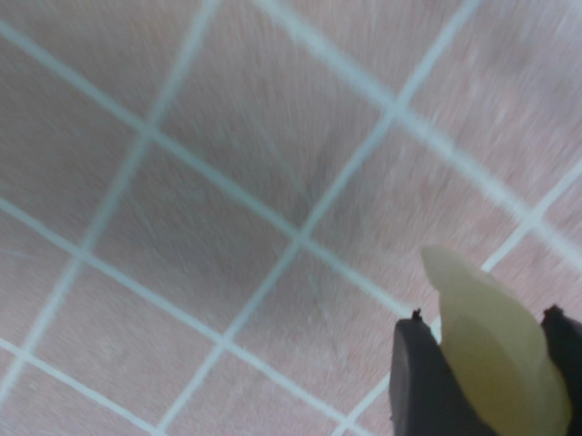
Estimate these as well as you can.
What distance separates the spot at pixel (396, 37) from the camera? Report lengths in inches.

about 5.7 in

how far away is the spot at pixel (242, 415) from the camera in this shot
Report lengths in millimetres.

about 185 mm

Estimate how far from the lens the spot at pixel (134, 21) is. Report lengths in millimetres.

about 140 mm

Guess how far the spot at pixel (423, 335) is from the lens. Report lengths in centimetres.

about 10.4 cm

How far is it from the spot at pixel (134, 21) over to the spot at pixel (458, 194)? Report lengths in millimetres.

about 100 mm

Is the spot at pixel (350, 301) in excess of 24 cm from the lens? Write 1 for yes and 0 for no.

0

